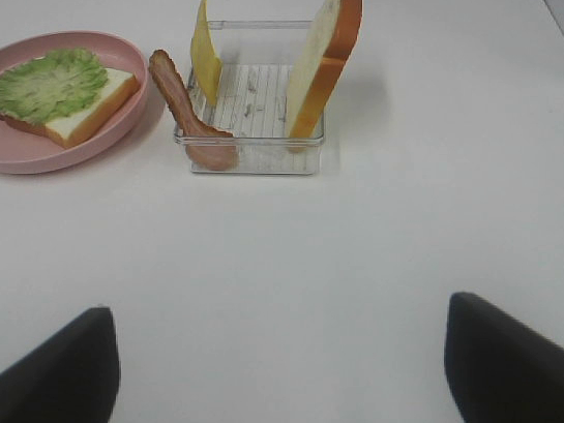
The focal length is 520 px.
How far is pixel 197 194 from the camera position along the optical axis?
0.466m

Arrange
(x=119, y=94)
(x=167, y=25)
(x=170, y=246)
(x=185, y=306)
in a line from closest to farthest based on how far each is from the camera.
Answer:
(x=185, y=306) < (x=170, y=246) < (x=119, y=94) < (x=167, y=25)

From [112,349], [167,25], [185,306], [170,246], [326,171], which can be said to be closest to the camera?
[112,349]

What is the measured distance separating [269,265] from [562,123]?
325mm

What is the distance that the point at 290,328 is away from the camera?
381mm

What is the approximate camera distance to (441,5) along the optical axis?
2.129 feet

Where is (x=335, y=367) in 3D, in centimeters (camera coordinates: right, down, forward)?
(3.7, 10.8, 36.3)

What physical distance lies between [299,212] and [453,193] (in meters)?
0.137

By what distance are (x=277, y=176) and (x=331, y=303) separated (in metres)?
0.139

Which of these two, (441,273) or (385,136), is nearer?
(441,273)

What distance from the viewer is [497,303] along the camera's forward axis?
0.391m

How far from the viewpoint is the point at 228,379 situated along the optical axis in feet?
1.179

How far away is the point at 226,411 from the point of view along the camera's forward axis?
0.346 metres

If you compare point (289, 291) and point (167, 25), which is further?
point (167, 25)

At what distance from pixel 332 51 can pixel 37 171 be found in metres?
0.284

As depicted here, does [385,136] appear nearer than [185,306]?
No

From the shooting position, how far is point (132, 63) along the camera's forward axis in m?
0.561

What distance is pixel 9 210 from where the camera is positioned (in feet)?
1.508

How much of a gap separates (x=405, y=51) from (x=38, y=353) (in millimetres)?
572

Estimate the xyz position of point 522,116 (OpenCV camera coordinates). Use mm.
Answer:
(238, -95, 519)

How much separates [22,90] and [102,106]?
0.086 meters

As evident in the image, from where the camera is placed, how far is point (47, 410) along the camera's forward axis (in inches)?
3.39

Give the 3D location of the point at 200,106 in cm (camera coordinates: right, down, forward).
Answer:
(-8.3, -10.7, 52.1)
